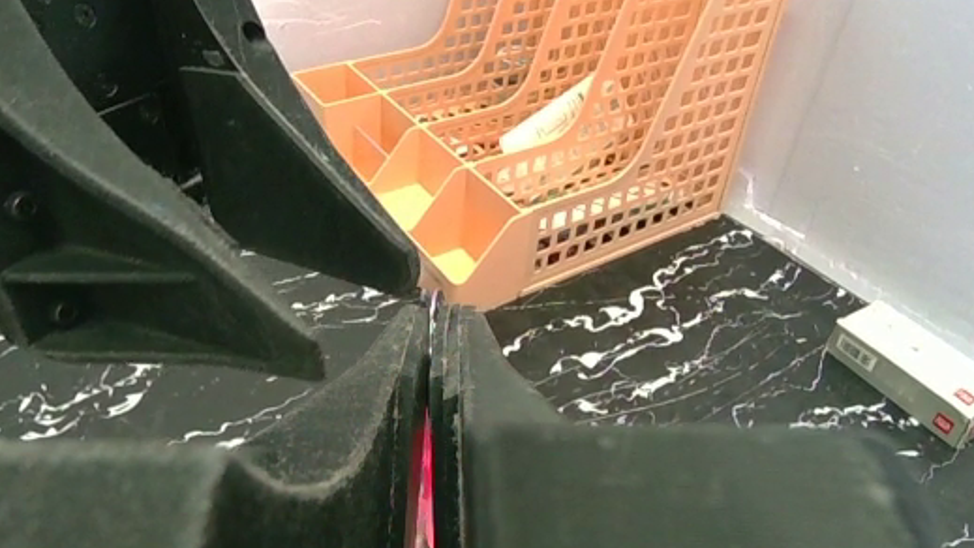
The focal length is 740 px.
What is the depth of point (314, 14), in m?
0.785
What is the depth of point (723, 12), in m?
0.578
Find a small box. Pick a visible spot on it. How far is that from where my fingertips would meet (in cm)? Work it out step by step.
Where the fingertips would meet: at (434, 317), depth ≈ 14.9 cm
Small box: at (937, 385), depth ≈ 52.3 cm
Forward = object depth − fingertip depth = 52.3 − 14.9 = 37.4 cm
Right of the fingertips ≈ 34.0 cm
Down from the fingertips ≈ 9.2 cm
Straight-line distance = √(forward² + right² + down²) = √(37.4² + 34.0² + 9.2²) = 51.4 cm
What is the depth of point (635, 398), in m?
0.545
